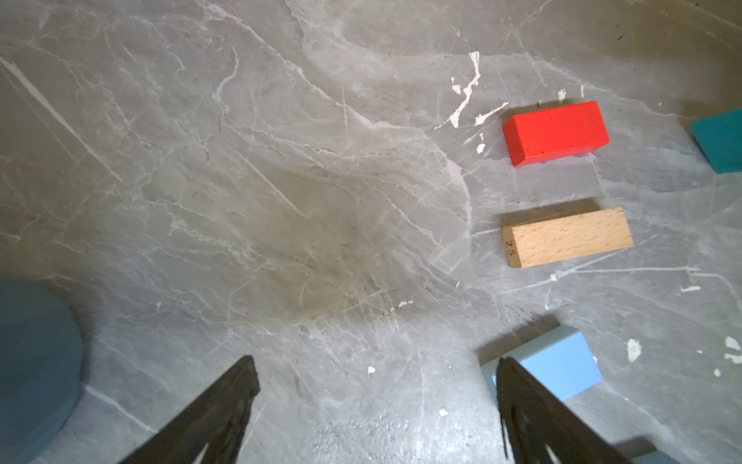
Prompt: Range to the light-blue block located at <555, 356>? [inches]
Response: 5.9 in, roughly.

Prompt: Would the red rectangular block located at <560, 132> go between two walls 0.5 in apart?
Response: no

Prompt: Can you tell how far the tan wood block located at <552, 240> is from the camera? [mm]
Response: 160 mm, roughly.

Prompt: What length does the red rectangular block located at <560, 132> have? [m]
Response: 0.063 m end to end.

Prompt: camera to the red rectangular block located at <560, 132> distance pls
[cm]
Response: About 17.0 cm.

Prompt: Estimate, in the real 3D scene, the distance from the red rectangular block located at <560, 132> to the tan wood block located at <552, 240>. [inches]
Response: Approximately 2.7 in.

